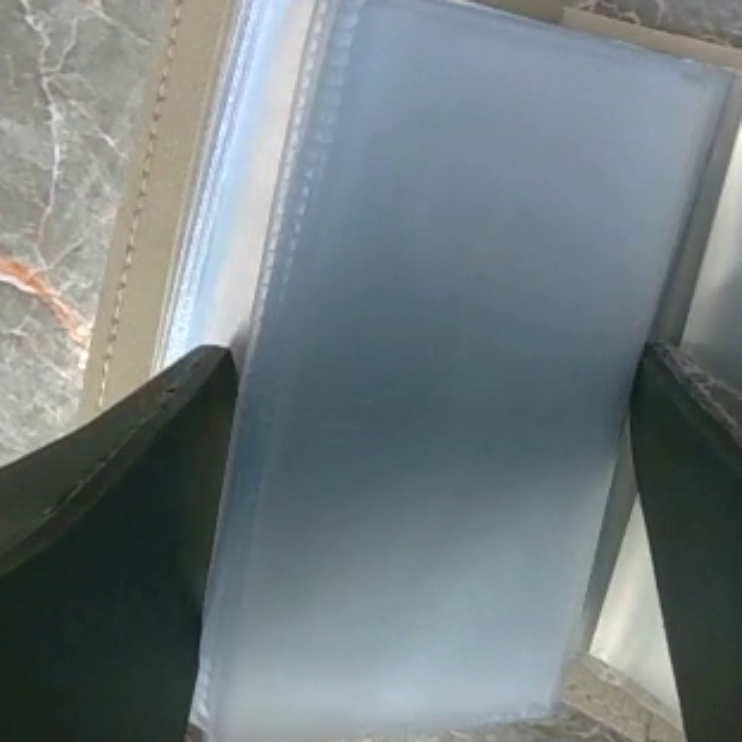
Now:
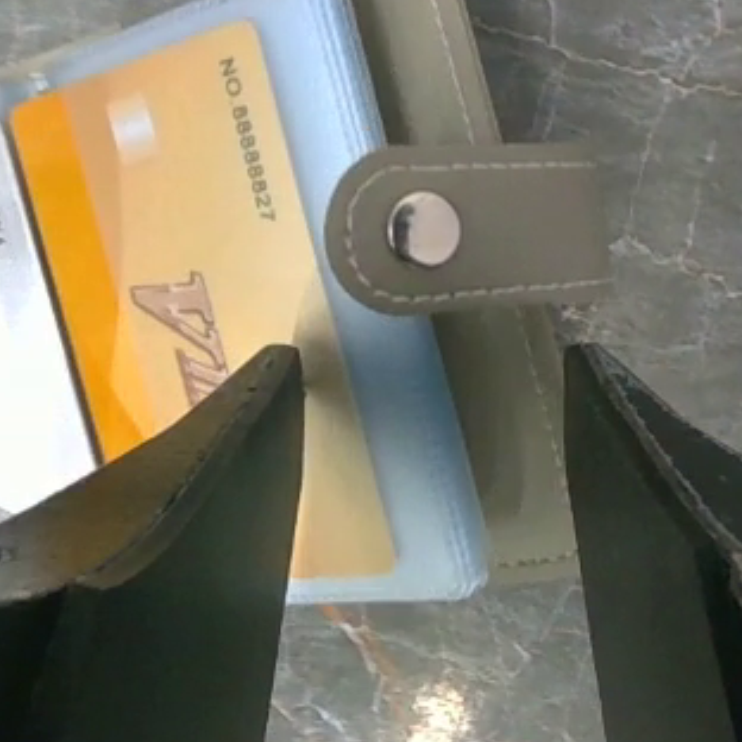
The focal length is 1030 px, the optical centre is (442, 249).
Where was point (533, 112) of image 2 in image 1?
out of view
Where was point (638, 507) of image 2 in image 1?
on the gripper
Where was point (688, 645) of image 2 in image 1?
on the gripper
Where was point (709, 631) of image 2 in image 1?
on the gripper
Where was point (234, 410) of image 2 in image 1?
on the gripper
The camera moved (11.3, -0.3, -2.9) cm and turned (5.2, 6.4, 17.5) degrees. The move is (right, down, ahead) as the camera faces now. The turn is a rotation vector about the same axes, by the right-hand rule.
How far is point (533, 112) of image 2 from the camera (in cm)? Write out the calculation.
Same point in image 1: out of view, so can't triangulate
Estimated depth ≈ 18.6 cm
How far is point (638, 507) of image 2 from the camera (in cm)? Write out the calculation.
Same point in image 1: it moves with the camera, so can't triangulate
Estimated depth ≈ 9.2 cm
